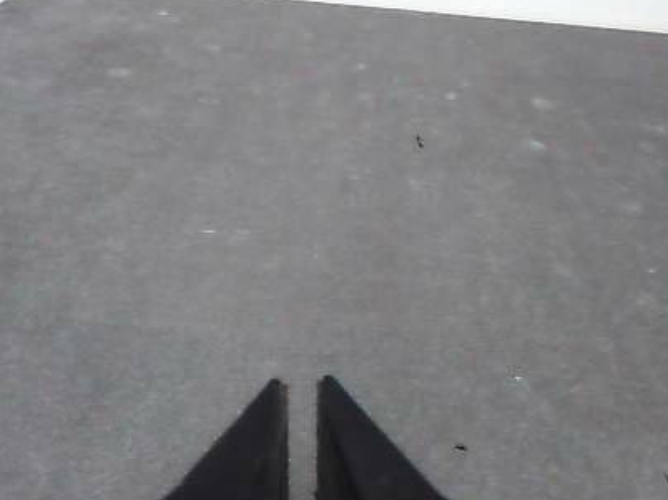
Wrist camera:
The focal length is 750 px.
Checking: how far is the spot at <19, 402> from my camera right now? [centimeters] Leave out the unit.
27.3
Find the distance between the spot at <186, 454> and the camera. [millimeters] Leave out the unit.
261
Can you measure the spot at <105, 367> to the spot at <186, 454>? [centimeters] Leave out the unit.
5.4
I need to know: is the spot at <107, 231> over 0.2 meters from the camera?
yes
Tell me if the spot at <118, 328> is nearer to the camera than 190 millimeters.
no
